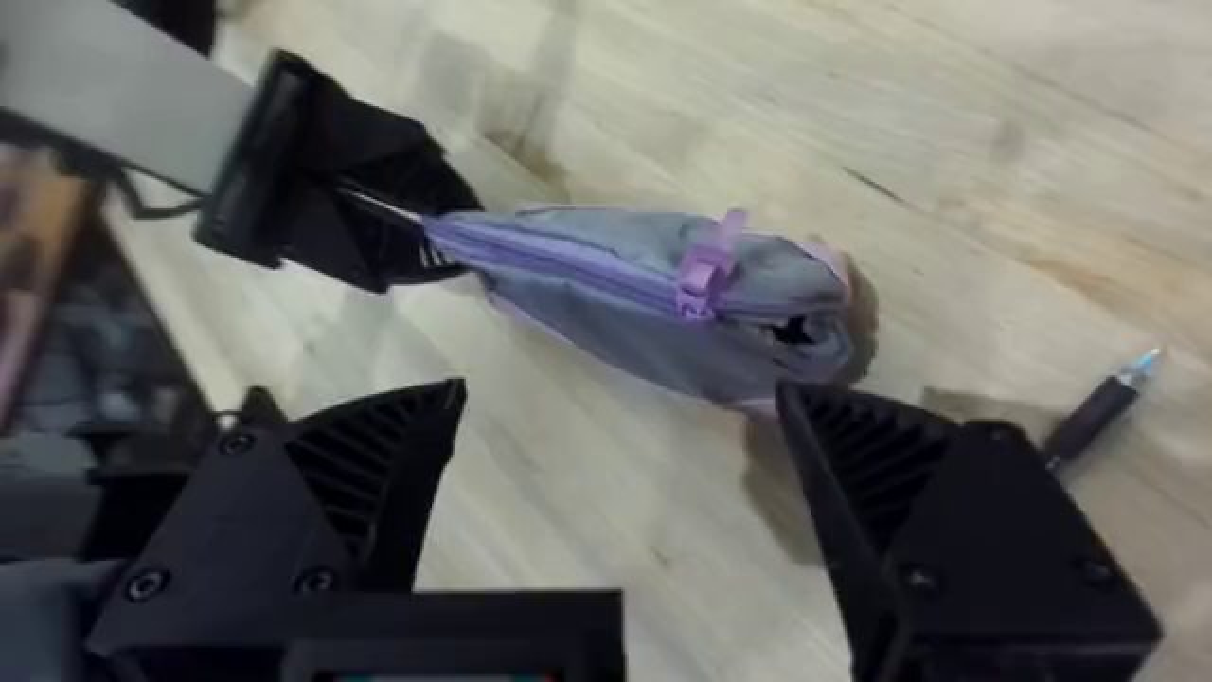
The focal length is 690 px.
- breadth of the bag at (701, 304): 70mm
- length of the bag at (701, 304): 158mm
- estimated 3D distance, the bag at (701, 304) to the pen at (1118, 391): 153mm
